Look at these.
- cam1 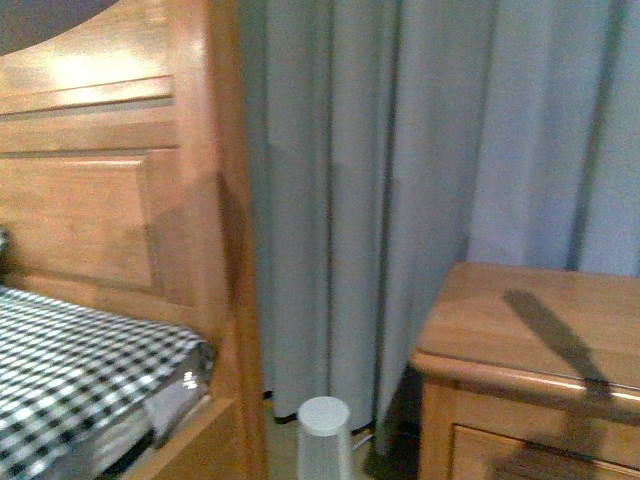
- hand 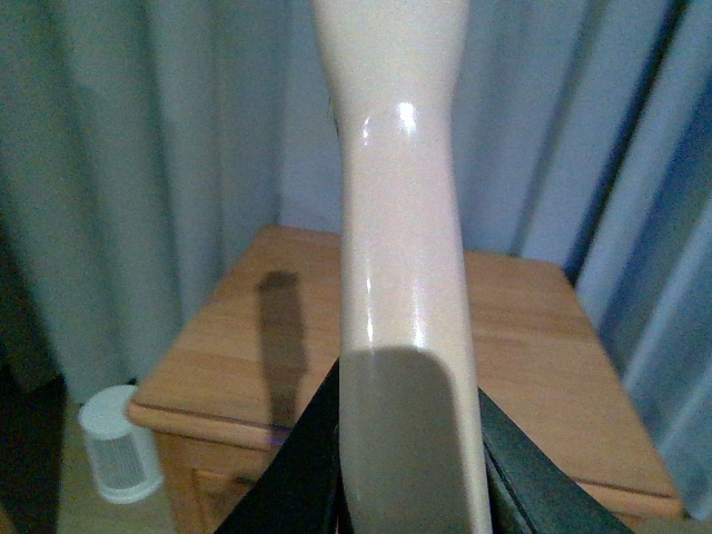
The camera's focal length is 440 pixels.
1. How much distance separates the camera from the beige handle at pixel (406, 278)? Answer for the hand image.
Around 0.076 m
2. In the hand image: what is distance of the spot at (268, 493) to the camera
Around 0.061 m
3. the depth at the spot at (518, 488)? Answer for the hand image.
Around 0.063 m
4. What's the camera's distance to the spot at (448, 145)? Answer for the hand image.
Around 0.092 m
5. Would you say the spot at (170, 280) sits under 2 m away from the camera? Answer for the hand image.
Yep
